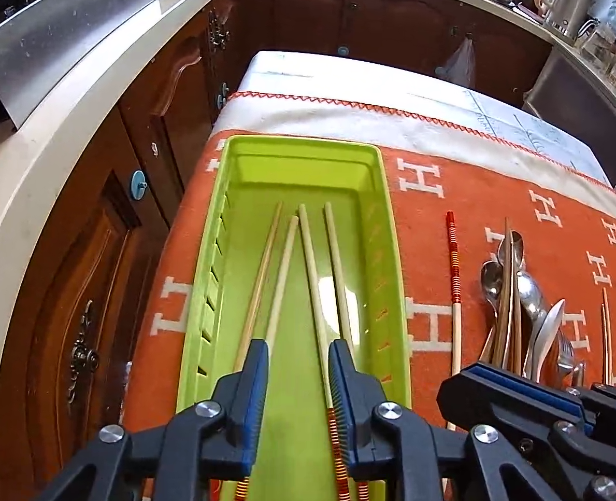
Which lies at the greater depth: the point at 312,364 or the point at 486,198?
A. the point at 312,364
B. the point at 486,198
B
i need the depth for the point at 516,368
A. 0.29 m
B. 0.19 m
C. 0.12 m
B
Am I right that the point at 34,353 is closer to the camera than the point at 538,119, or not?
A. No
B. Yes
B
